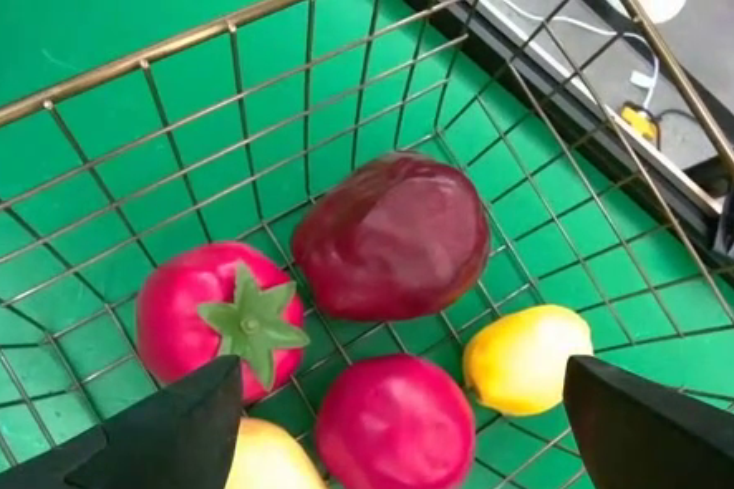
If crop_x is updated from the red tomato at column 221, row 322's center x to the red ball's center x, does the crop move toward the left or right? Answer: Right.
Someone told to hand over the right one of the red tomato at column 221, row 322 and the red ball, as seen in this photo, gives the red tomato at column 221, row 322. Was that wrong? Answer: Yes.
